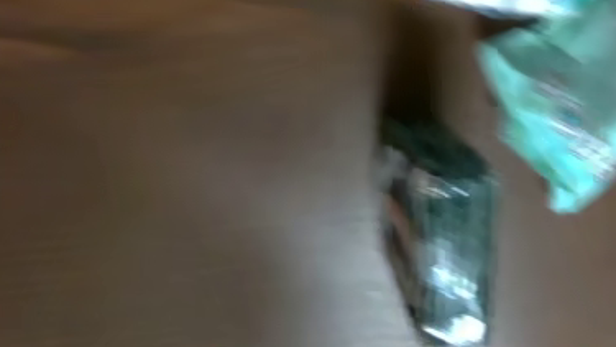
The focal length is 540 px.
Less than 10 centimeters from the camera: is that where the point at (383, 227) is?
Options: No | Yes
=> No
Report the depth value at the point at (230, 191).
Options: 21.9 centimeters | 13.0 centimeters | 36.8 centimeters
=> 21.9 centimeters
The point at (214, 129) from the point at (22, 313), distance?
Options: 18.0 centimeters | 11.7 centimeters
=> 11.7 centimeters
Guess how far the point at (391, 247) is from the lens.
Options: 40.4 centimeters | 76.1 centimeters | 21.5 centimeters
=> 21.5 centimeters
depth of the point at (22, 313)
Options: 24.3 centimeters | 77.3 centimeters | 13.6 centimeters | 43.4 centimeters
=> 24.3 centimeters
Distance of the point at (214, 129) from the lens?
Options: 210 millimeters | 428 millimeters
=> 210 millimeters
